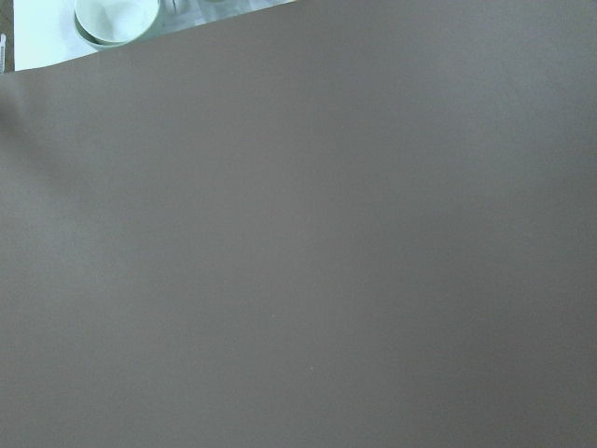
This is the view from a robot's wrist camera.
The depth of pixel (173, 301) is 455 millimetres.
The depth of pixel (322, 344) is 427 millimetres.
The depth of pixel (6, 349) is 455 millimetres.
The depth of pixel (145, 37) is 607 millimetres.
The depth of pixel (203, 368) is 431 millimetres.
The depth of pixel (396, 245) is 451 millimetres.
